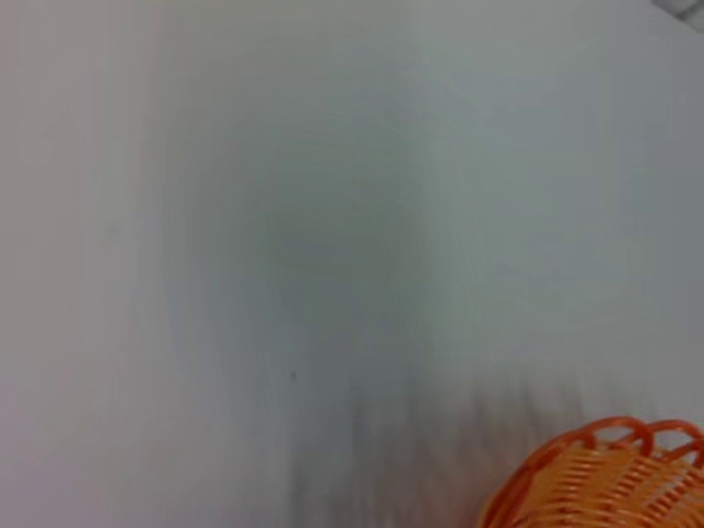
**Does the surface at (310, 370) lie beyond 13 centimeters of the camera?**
yep

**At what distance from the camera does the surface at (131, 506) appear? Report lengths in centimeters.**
16.0 centimeters

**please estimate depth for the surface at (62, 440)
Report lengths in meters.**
0.156 meters

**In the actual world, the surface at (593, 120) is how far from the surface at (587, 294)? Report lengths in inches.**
4.2 inches

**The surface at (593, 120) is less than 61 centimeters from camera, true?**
yep

